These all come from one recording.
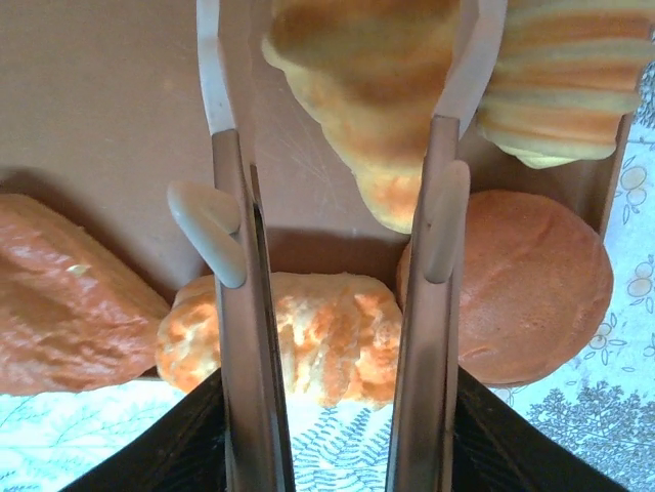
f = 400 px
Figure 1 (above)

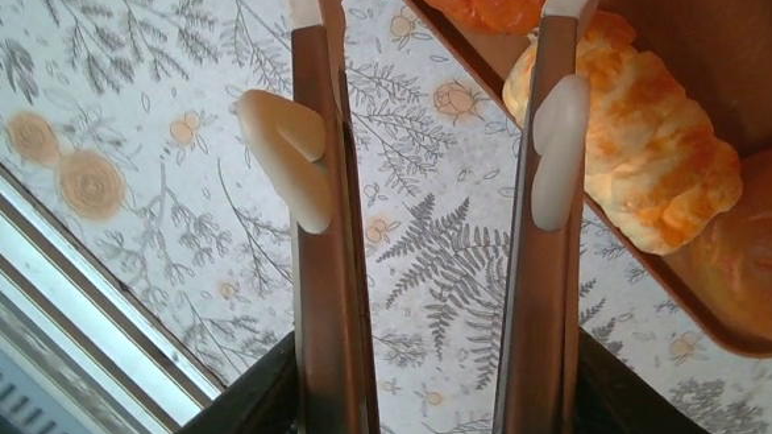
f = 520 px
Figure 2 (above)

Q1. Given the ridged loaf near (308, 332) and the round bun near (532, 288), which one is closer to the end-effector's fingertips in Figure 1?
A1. the ridged loaf

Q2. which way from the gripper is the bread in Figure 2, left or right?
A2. right

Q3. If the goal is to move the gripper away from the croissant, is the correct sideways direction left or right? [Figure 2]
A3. left

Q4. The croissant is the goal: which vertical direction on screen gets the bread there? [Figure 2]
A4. up

